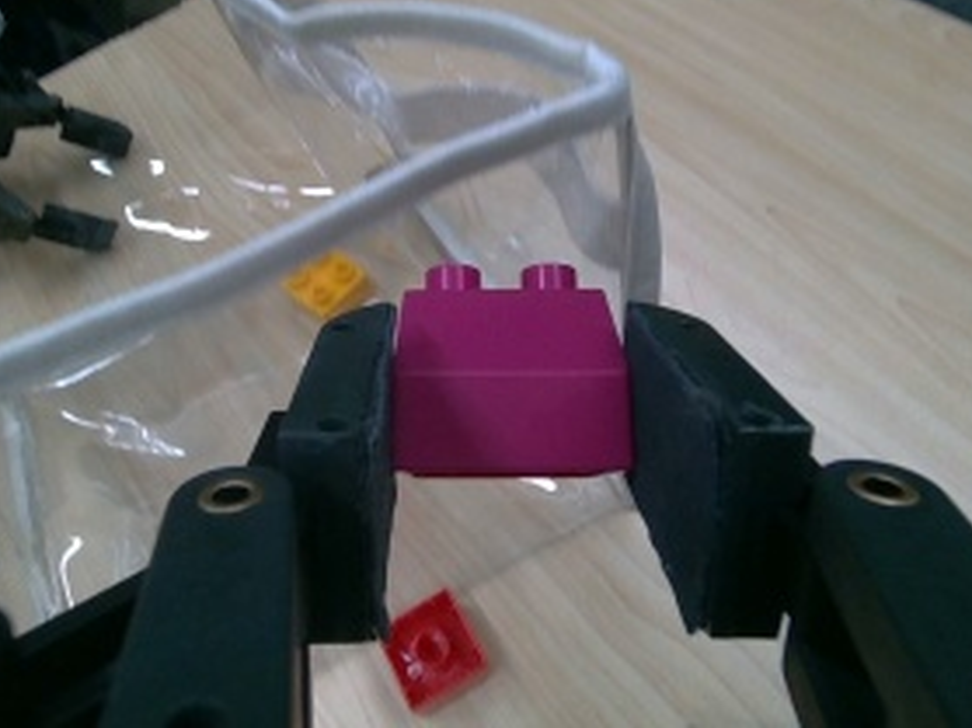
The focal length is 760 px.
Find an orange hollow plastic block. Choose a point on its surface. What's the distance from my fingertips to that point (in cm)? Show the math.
Where the fingertips would meet: at (504, 354), depth ~ 11.2 cm
Orange hollow plastic block: at (329, 287), depth ~ 36.8 cm
Forward = object depth - fingertip depth = 36.8 - 11.2 = 25.6 cm
Right of the fingertips ~ -6.5 cm
Down from the fingertips ~ -1.8 cm
Total distance = sqrt(forward**2 + right**2 + down**2) = sqrt(25.6**2 + (-6.5)**2 + (-1.8)**2) = 26.5 cm
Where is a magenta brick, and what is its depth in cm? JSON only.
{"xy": [510, 357], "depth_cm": 9.9}
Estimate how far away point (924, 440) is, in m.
0.31
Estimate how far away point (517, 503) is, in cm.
31.8
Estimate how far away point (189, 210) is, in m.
0.44
